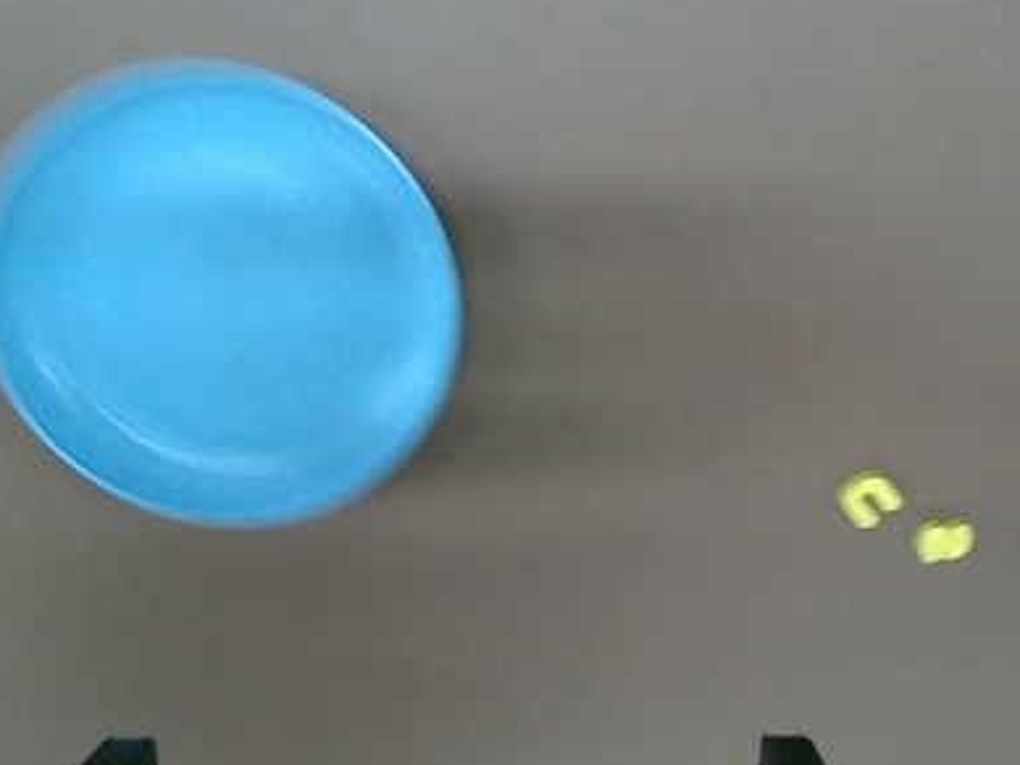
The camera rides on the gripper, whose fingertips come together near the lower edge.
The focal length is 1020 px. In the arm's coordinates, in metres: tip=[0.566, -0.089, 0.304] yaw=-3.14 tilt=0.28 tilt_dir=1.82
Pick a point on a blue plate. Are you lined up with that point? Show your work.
Blue plate: at (216, 285)
Going straight down, the gripper lands at: (452, 285)
Gap right in the picture ~ -0.102 m
Gap up in the picture ~ -0.001 m
Picture right, in the arm's axes = (cos(yaw), sin(yaw)) = (cos(-3.14), sin(-3.14)) = (-1.000, -0.002)
Picture up, in the arm's axes = (-sin(yaw), cos(yaw)) = (0.002, -1.000)
Move = gap right * picture right + gap up * picture up = -0.102 * (-1.000, -0.002) + (-0.001) * (0.002, -1.000) = (0.102, 0.001) m
New position = tip + move = (0.566, -0.089) + (0.102, 0.001) = (0.668, -0.088) m
Distance to move = sqrt(0.102**2 + 0.001**2) = 0.102 m
Lined up (within 0.02 m)? 0.102 >= 0.02, so no
